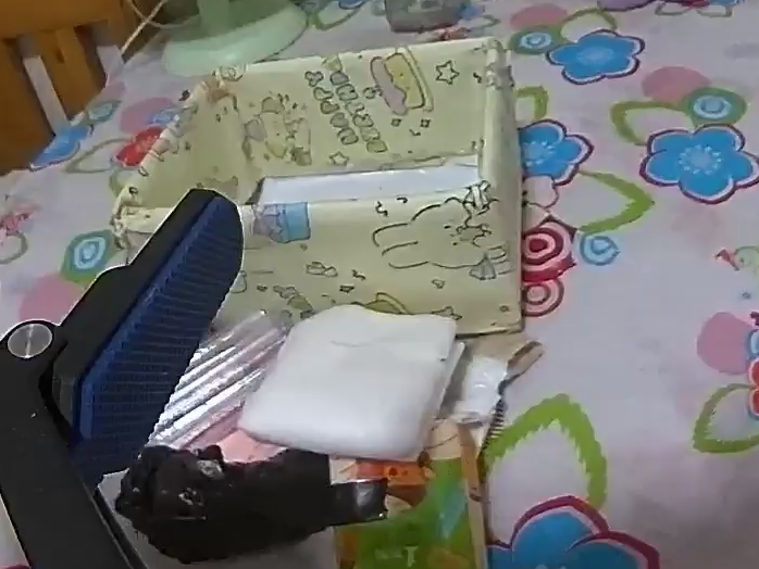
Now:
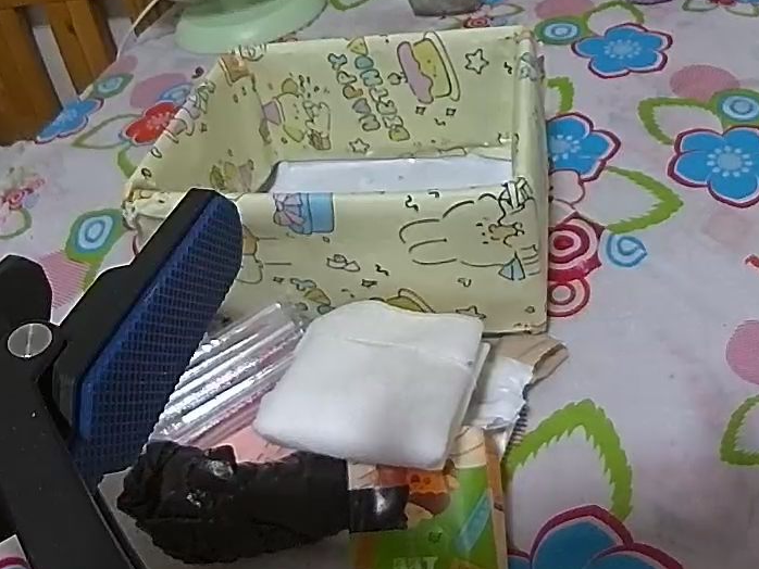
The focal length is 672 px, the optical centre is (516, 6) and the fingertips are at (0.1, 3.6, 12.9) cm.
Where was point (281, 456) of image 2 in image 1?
[267, 455]
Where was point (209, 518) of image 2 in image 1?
[201, 515]
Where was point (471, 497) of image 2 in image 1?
[447, 488]
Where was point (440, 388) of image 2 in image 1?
[415, 384]
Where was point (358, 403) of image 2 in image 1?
[338, 401]
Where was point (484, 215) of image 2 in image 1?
[451, 218]
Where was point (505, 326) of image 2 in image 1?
[481, 326]
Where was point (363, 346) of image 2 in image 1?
[342, 347]
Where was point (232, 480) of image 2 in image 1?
[221, 478]
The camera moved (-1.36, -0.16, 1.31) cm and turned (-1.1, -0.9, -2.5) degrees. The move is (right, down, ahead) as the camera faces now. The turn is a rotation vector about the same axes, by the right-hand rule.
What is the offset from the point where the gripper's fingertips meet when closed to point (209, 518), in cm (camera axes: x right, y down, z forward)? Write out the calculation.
Same point in image 1: (201, 515)
Lens distortion: large, but it has little effect on this depth
Corrected for the turn = (201, 515) rotated by (1.1, 0.9, 2.5) degrees = (197, 478)
Disparity in y = 478 - 518 = -40 px
Pixels from centre = 478 - 6 = 472 px
Depth = (focal length * move down - pixels from centre * move ahead) / disparity = (672 * (-0.16) - 472 * 1.31) / (-40) = (-107.52 - 618.32) / (-40) = -725.84 / (-40) = 18.1 cm
Right of the camera: about -11.8 cm
Down from the camera: about 19.7 cm
Offset = (right, down, depth) - fingertips = (-11.8, 19.7, 18.1) - (0.1, 3.6, 12.9) = (-11.9, 16.1, 5.2) cm
Would the fingertips close on that exact spot? no
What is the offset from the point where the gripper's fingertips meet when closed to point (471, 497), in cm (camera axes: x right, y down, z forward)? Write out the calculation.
Same point in image 1: (447, 488)
Lens distortion: too large to triangulate
Estimated depth: about 18.7 cm
Right of the camera: about -1.6 cm
Down from the camera: about 17.1 cm
Offset = (right, down, depth) - fingertips = (-1.6, 17.1, 18.7) - (0.1, 3.6, 12.9) = (-1.7, 13.5, 5.8) cm
Would the fingertips close on that exact spot? no
